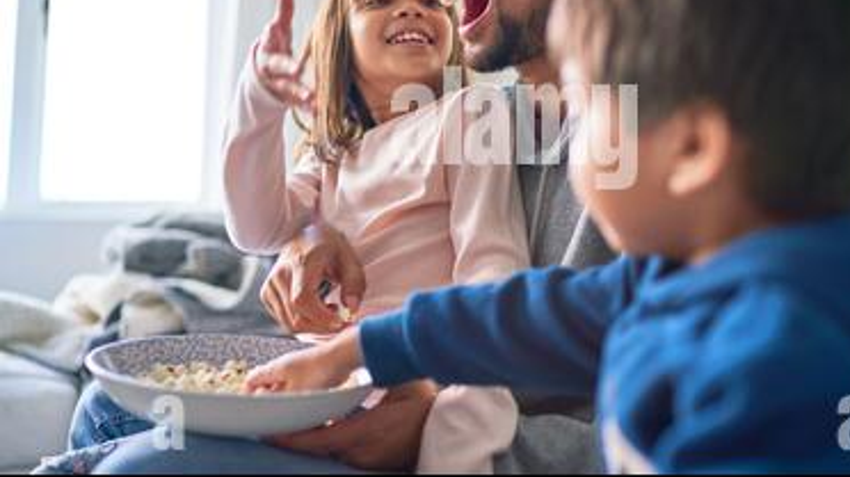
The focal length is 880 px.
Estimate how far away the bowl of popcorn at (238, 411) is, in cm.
65.6
